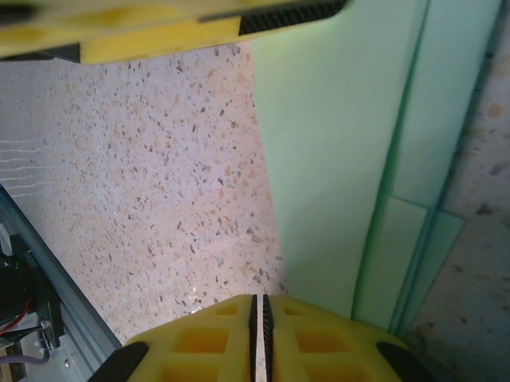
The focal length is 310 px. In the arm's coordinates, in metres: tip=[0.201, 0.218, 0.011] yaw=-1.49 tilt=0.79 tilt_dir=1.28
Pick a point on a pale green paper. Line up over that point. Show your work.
Pale green paper: at (331, 76)
Going straight down, the gripper lands at: (271, 303)
Offset right in the image ≈ 0.020 m
Offset up in the image ≈ 0.064 m
Image right, in the arm's axes = (cos(yaw), sin(yaw)) = (cos(-1.49), sin(-1.49)) = (0.081, -0.997)
Image up, in the arm's axes = (-sin(yaw), cos(yaw)) = (0.997, 0.081)
Move = offset right · image right + offset up · image up = 0.020 · (0.081, -0.997) + 0.064 · (0.997, 0.081) = (0.065, -0.015) m
New position = tip + move = (0.201, 0.218) + (0.065, -0.015) = (0.266, 0.203) m
Length of the move = √(0.065² + (-0.015)²) = 0.067 m
Lined up already (within 0.02 m)? 0.067 ≥ 0.02, so no
